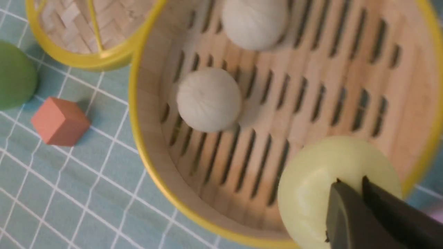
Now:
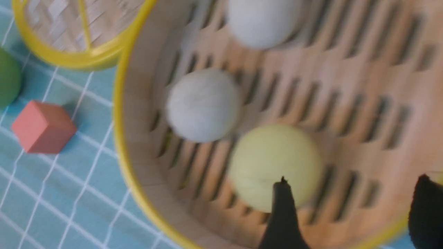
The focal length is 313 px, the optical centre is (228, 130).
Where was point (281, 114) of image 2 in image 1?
[277, 107]
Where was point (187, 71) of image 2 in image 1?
[192, 70]
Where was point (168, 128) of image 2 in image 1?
[177, 121]
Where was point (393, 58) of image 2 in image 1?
[368, 57]
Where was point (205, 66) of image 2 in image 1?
[207, 65]
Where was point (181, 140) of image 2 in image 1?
[190, 131]
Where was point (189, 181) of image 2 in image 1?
[196, 166]
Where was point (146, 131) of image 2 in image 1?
[158, 122]
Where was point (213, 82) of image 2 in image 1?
[216, 80]
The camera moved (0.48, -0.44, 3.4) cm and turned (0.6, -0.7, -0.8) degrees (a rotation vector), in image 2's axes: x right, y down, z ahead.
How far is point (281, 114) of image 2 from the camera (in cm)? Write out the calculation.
In image 1: (277, 107)
Lens distortion: small
Corrected for the turn = (277, 107) rotated by (-0.6, 0.7, 0.8) degrees = (281, 111)
Disparity in y = 111 - 114 = -3 px, too small to triangulate
Depth by eye ~ 22.2 cm
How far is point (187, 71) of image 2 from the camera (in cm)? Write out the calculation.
In image 1: (192, 70)
Lens distortion: small
Corrected for the turn = (192, 70) rotated by (-0.6, 0.7, 0.8) degrees = (197, 73)
Disparity in x = 197 - 187 = 10 px
Pixels from centre = 197 - 228 = -31 px
Depth = (focal length * move right - pixels from centre * move ahead) / disparity = (313 * 0.48 - (-31) * 3.4) / 10 = (150.24 - (-105.4)) / 10 = 255.64 / 10 = 25.6 cm
